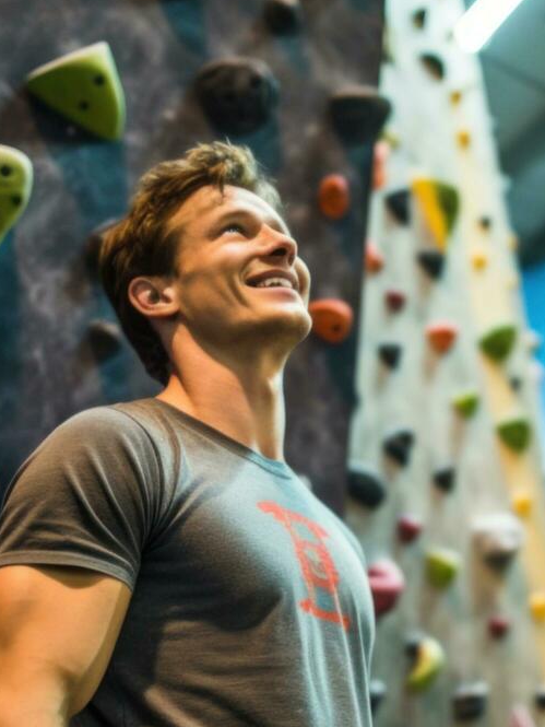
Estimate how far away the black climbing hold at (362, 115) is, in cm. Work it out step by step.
Endpoints: (326, 111), (391, 111)
Physical size ≈ 15.8 cm
Size in pixels = 391 − 326 = 65 px
Focal length ≈ 880 px
Depth = focal length × physical size ÷ size in pixels = 880 × 15.8 ÷ 65 = 213.9 cm
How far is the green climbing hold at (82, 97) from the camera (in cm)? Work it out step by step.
Endpoints: (25, 87), (123, 88)
Physical size ≈ 17.4 cm
Size in pixels = √((123 − 25)² + (88 − 87)²) = 98 px
Depth = focal length × physical size ÷ size in pixels = 880 × 17.4 ÷ 98 = 156.2 cm
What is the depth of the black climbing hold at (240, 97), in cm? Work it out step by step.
Endpoints: (193, 96), (278, 96)
Physical size ≈ 17.6 cm
Size in pixels = 278 − 193 = 85 px
Depth = focal length × physical size ÷ size in pixels = 880 × 17.6 ÷ 85 = 182.2 cm
